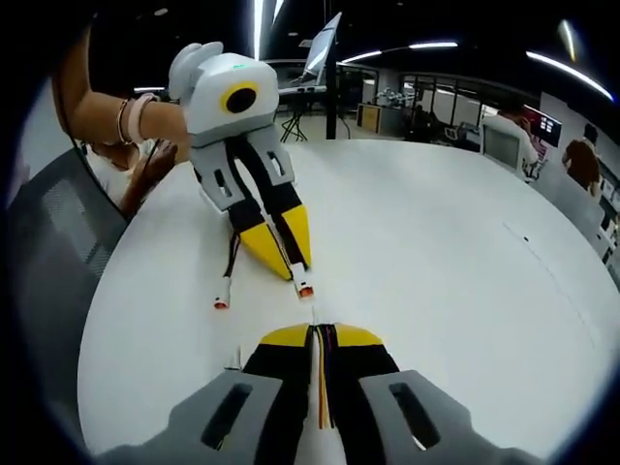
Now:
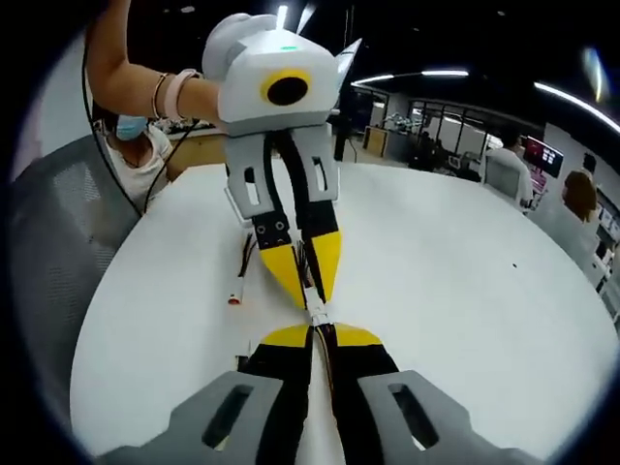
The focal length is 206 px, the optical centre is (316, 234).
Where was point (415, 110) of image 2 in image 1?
[406, 84]
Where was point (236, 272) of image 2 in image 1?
[224, 271]
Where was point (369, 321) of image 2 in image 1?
[370, 313]
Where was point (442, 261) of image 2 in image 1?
[447, 237]
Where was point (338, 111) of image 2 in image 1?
[324, 88]
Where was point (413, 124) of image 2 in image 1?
[405, 98]
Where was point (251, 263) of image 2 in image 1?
[238, 259]
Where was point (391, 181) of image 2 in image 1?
[387, 155]
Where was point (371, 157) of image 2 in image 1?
[365, 133]
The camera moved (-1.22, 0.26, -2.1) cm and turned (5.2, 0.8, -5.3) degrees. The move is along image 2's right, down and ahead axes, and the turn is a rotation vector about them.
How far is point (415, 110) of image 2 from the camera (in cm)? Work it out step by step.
Match in image 1: (406, 84)
Lens distortion: too large to triangulate
Depth ≈ 456.1 cm
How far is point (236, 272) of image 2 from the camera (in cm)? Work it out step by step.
Match in image 1: (224, 271)
Lens distortion: too large to triangulate
Depth ≈ 18.5 cm
